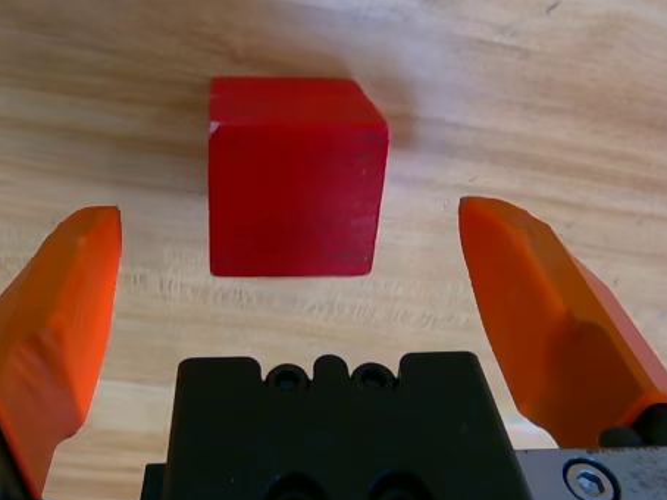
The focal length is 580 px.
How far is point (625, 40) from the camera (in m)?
0.161
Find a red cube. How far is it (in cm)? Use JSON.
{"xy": [297, 146], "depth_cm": 12.5}
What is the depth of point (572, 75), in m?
0.165
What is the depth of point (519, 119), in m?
0.170
